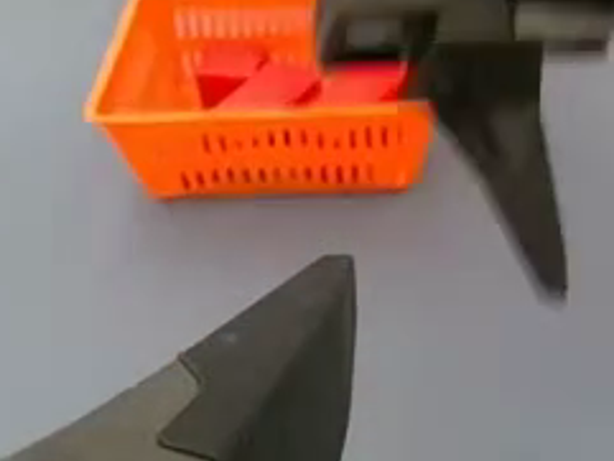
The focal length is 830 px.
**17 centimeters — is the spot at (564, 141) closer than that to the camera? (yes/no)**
No

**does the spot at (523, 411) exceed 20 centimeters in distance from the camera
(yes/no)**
Yes

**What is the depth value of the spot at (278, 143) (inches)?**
Roughly 14.5 inches from the viewpoint.

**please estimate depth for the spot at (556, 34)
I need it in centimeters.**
About 22.6 centimeters from the camera.

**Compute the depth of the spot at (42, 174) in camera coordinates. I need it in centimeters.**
It's 42.3 centimeters away.

